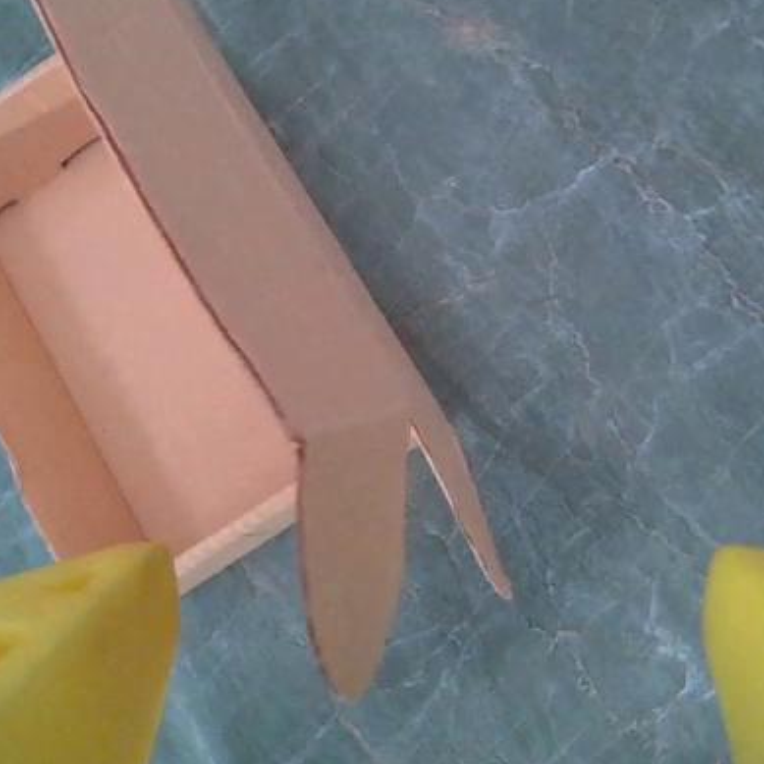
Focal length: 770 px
Should the hand be moved left or right to match up with the salmon-orange thin-card paper box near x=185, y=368?
Answer:
Left
How far is the salmon-orange thin-card paper box from me, looking through this camera? (in inches)
Answer:
9.8 inches
